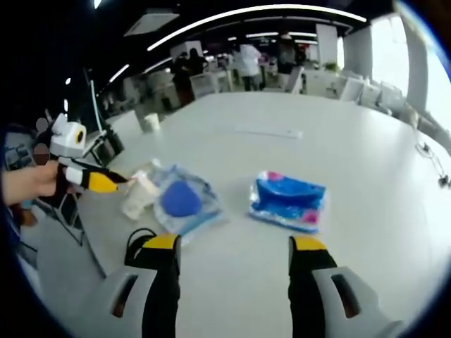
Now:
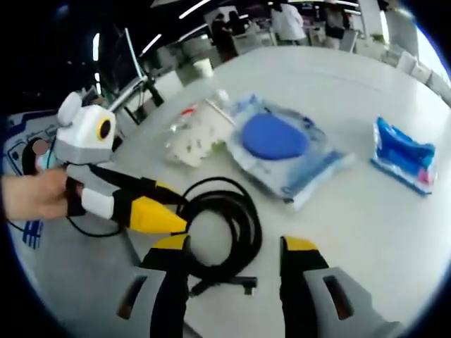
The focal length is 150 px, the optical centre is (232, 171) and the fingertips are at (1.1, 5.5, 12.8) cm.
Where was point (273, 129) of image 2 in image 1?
[181, 194]
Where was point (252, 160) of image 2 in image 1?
[165, 218]
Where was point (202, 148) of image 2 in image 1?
[139, 208]
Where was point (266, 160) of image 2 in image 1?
[173, 217]
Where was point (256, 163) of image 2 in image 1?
[167, 220]
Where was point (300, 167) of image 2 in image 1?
[190, 222]
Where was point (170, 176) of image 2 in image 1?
[123, 225]
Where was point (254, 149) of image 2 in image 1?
[168, 210]
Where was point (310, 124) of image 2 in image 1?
[207, 188]
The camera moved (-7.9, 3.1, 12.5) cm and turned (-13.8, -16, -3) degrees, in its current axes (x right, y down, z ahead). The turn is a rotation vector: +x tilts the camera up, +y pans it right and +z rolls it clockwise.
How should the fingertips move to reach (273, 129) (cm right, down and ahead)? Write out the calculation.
Match in image 1: (181, 194)
Lens distortion: too large to triangulate
Depth by eye ~ 20.4 cm
Right of the camera ~ 5.9 cm
Down from the camera ~ -6.1 cm
Offset = (right, down, depth) - fingertips = (5.9, -6.1, 20.4) - (1.1, 5.5, 12.8) = (4.8, -11.6, 7.6) cm
Between the fingers? no
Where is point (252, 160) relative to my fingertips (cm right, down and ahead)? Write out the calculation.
Match in image 1: (165, 218)
Lens distortion: too large to triangulate
Depth by eye ~ 18.4 cm
Right of the camera = (x - centre x) * depth / focal length = (252 - 232) * 18.4 / 150 = 2.5 cm
Down from the camera = (y - centre y) * depth / focal length = (160 - 171) * 18.4 / 150 = -1.3 cm
Offset = (right, down, depth) - fingertips = (2.5, -1.3, 18.4) - (1.1, 5.5, 12.8) = (1.4, -6.8, 5.6) cm
Between the fingers? no
